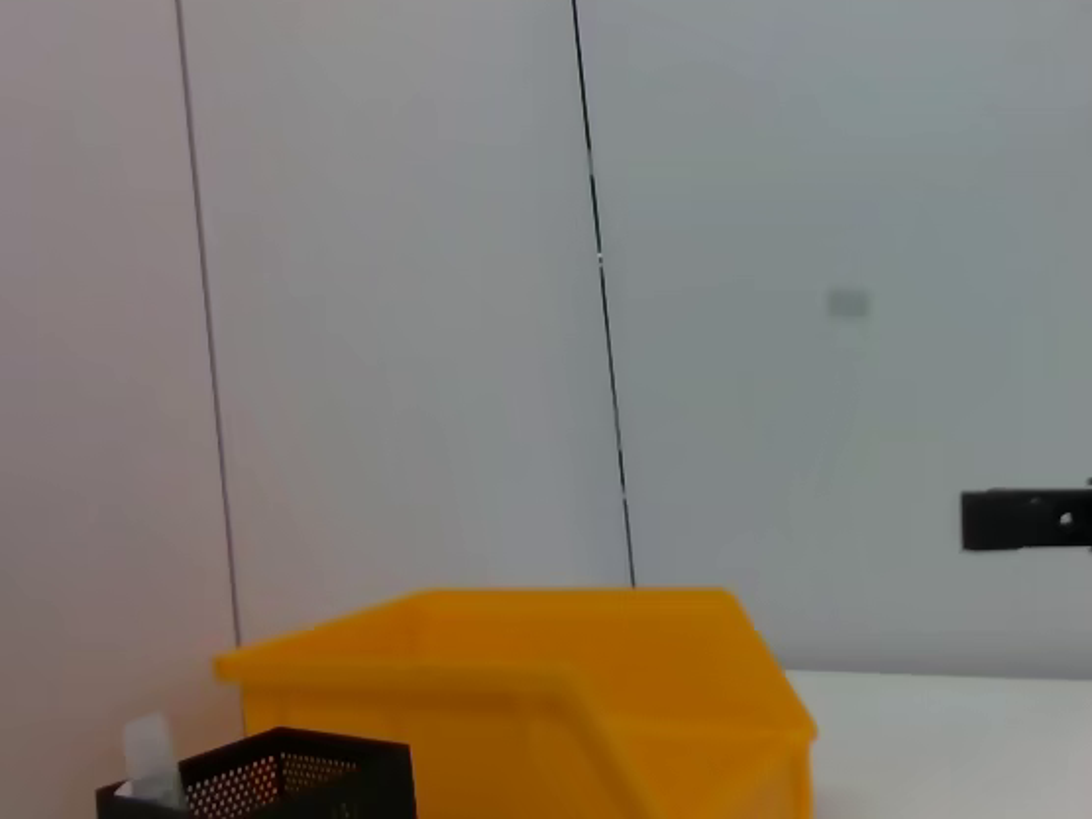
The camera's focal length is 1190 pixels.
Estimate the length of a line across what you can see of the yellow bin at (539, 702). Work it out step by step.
Real size ≈ 23.5 cm
Opposite edges: (244, 704), (800, 704)
Apparent size = 800 − 244 = 556 px
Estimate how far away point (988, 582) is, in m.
0.817
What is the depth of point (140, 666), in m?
0.548
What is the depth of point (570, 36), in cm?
96.9
